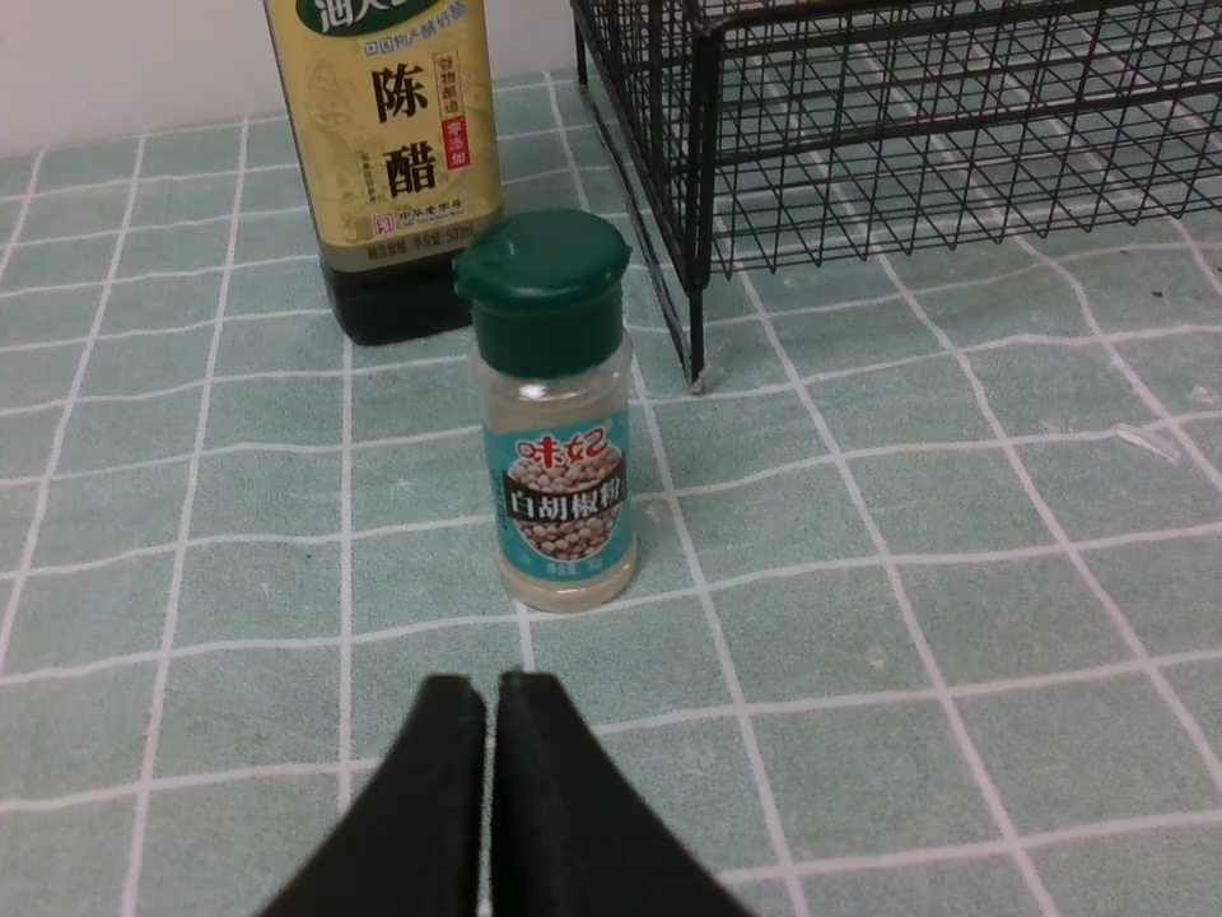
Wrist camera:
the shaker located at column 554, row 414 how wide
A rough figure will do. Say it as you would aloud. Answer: Thirty-four millimetres
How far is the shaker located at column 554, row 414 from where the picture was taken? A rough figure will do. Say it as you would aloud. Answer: Two hundred fifty-nine millimetres
